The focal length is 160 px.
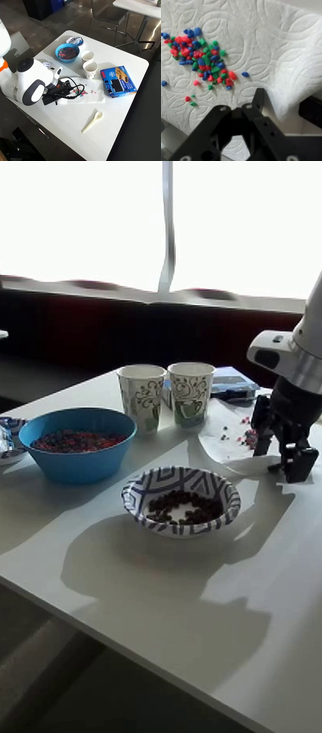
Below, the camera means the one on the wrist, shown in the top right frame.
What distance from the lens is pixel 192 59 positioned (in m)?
0.17

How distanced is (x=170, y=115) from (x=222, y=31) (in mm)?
132

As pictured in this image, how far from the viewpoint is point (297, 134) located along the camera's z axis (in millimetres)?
161

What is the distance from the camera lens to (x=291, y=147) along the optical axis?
0.07 m

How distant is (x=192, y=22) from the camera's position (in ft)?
0.51

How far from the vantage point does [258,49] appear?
0.14 metres

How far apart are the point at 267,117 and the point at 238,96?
70 mm

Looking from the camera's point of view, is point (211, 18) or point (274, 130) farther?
point (211, 18)

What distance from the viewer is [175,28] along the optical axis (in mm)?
163

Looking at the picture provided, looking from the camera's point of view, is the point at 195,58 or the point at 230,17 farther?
the point at 195,58

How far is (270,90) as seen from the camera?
0.15 metres

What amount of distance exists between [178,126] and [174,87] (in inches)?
2.25

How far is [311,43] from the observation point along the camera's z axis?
11.5cm

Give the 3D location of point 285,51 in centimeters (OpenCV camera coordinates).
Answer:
(3.6, -2.3, 13.0)

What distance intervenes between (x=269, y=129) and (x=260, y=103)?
4.7cm

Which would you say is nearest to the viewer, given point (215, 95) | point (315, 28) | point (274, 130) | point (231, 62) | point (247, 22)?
point (274, 130)

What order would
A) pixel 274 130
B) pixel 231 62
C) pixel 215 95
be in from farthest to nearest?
pixel 215 95 > pixel 231 62 > pixel 274 130

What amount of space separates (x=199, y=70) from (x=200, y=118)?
67 millimetres

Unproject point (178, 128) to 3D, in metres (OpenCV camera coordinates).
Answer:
(-0.090, 0.069, 0.241)

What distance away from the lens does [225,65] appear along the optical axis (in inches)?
6.30

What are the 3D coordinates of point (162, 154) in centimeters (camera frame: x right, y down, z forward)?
(-12.4, 11.6, 26.6)

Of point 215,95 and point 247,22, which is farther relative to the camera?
point 215,95

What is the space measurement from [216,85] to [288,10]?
0.10m
